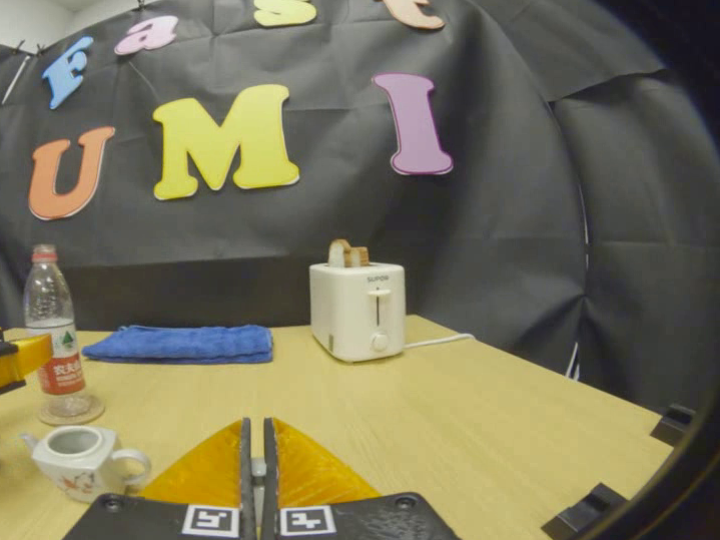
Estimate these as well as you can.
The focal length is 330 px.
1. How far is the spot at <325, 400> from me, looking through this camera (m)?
Close to 0.362 m.
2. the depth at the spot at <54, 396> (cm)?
About 19.4 cm from the camera.
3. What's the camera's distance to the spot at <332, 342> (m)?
Roughly 0.510 m.
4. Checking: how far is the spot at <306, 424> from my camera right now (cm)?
That's 29.9 cm.
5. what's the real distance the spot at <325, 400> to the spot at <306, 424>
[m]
Around 0.064 m.
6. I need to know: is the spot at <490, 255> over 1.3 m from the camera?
Nope.
